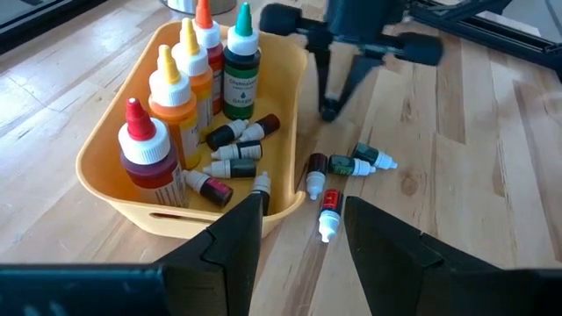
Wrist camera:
Question: If the robot picked up the orange tray at x=167, y=220, would it need to carry it left or right to reach the tiny vial at x=266, y=125?
Answer: right

Question: Across the image, toward the dark white-capped vial at x=237, y=168, which way does the white cap at x=143, y=152 need to go? Left or right?
Answer: right

Question: To be at the white cap at x=143, y=152, must the tiny vial at x=266, y=125 go farther from the camera or closer to it?
Answer: closer

Question: Is the tiny vial at x=266, y=125 positioned nearer to the camera than the orange tray at x=167, y=220, or farther away from it? Answer with closer or farther.
Answer: farther

Question: Quick one: is the white cap at x=143, y=152 closer to the lens than the dark white-capped vial at x=237, y=168, or farther?
Answer: closer

Question: Starting at the white cap at x=143, y=152 in the picture, would you move down or up to reach the orange tray at x=167, y=220?
Answer: down

